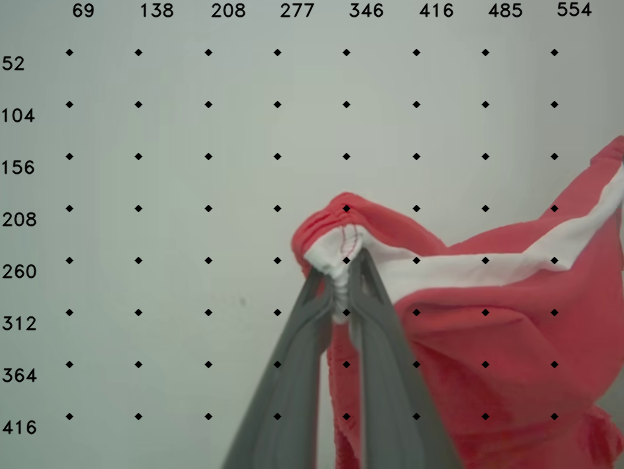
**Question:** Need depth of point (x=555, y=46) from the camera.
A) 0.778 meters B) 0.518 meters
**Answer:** B

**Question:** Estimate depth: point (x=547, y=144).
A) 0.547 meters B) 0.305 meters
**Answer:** A

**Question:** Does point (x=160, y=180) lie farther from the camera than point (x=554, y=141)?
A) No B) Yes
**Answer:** A

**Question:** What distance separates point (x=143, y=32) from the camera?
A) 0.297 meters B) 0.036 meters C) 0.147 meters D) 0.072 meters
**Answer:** A

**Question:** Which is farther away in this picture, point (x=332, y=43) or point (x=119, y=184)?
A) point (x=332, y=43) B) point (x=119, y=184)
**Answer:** A

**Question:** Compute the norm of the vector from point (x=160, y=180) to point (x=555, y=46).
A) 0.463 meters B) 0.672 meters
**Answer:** B

